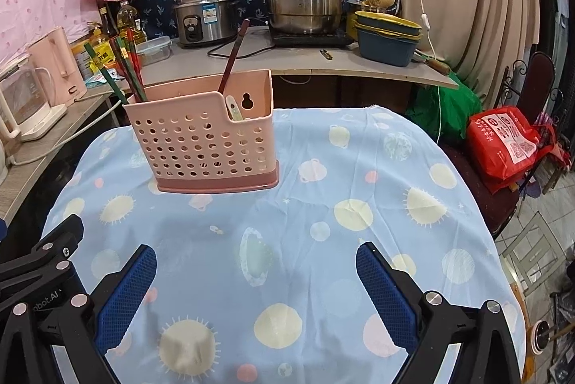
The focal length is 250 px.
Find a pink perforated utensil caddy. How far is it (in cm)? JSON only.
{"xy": [196, 150], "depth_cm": 30.2}
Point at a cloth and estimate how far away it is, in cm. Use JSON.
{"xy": [256, 307], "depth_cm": 22.7}
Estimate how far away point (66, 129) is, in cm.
44.6
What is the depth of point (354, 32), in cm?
78.4
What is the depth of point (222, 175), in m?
0.33
